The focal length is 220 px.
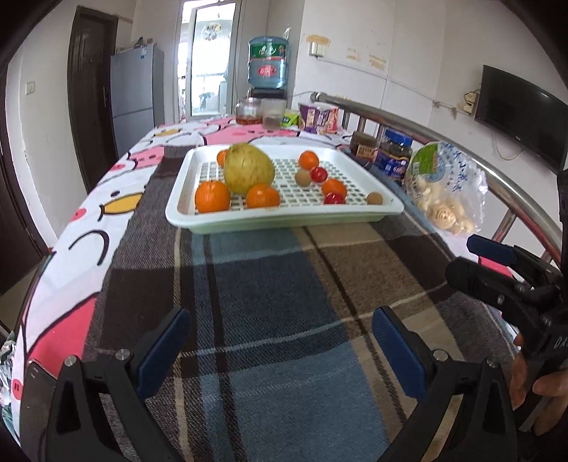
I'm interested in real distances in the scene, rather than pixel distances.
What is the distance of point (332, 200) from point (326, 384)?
210 mm

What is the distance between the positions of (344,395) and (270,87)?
1.511 meters

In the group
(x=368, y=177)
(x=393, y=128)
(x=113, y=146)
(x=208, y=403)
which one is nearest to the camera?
(x=208, y=403)

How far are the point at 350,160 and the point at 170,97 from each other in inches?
113.27

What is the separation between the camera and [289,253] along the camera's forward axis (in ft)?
0.773

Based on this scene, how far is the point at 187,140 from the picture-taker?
1.770 ft

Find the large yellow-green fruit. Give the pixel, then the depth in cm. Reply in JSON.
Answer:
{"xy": [249, 173], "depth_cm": 25.5}

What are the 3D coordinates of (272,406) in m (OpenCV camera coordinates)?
(-0.006, 0.111, 0.120)

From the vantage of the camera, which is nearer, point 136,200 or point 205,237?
point 205,237

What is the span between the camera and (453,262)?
0.095 metres

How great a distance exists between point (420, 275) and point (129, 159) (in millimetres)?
672

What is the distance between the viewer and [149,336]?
0.076 metres

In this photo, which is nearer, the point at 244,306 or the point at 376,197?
the point at 244,306

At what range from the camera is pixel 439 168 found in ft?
0.997

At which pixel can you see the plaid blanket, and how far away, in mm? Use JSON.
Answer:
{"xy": [284, 291], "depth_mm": 197}

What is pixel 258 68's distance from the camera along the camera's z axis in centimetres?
104.6

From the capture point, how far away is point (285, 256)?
0.232m

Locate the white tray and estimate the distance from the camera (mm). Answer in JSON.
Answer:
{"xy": [284, 213], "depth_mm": 227}

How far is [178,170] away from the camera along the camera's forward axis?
376mm

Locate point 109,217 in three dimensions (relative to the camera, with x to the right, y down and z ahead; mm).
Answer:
(-268, -43, 262)
